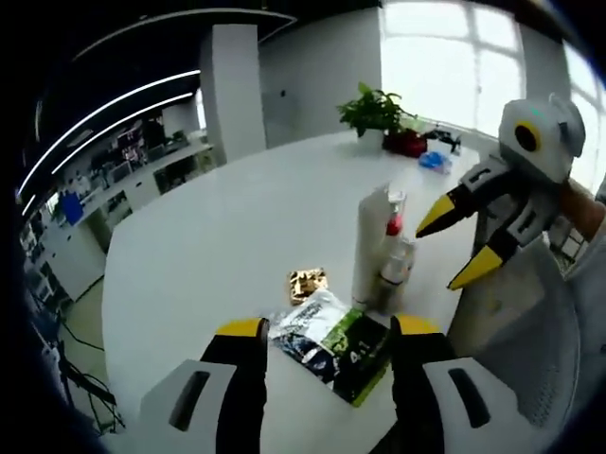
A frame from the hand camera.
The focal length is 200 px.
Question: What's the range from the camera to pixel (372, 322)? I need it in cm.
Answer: Approx. 26.1 cm

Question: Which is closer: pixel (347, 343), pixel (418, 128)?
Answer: Pixel (347, 343)

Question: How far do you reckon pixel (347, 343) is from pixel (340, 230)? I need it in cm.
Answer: Approx. 25.7 cm

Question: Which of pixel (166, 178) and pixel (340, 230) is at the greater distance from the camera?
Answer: Pixel (166, 178)

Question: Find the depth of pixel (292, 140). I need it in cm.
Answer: Approx. 299.4 cm

